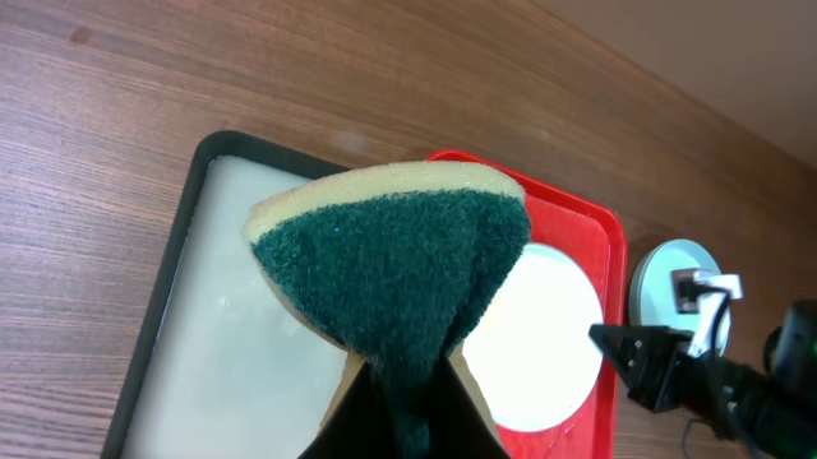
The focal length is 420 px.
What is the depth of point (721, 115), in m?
0.66
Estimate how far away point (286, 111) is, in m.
0.37
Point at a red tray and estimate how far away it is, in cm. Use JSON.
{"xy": [577, 227], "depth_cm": 49.5}
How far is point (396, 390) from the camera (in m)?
0.08
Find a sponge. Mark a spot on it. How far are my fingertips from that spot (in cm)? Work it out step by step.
Where the fingertips would meet: pixel (404, 377), depth: about 9.5 cm
Sponge: pixel (387, 244), depth: about 7.6 cm
Forward = object depth - fingertip depth = 7.6 - 9.5 = -1.9 cm
Right of the fingertips: about -0.3 cm
Down from the fingertips: about -3.1 cm
Total distance = sqrt(forward^2 + right^2 + down^2) = sqrt((-1.9)^2 + (-0.3)^2 + (-3.1)^2) = 3.6 cm
